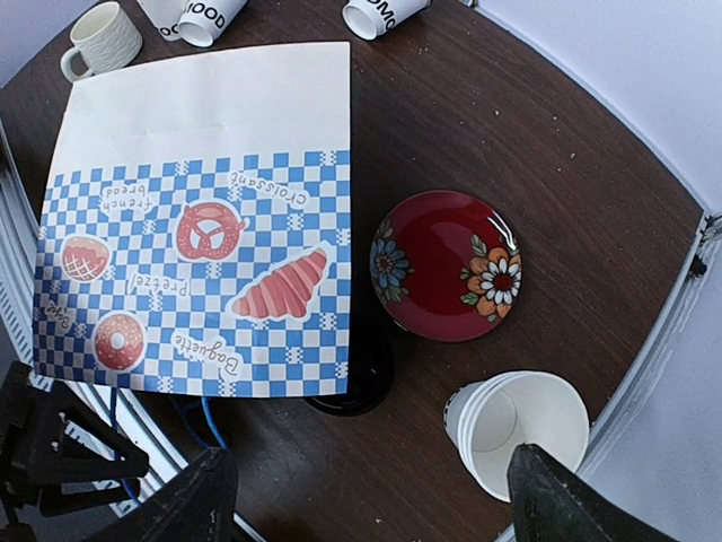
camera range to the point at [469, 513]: 32.7cm
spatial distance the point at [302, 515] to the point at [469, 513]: 16.9cm
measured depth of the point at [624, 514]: 5.3cm
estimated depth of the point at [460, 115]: 44.0cm
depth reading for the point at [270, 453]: 33.9cm
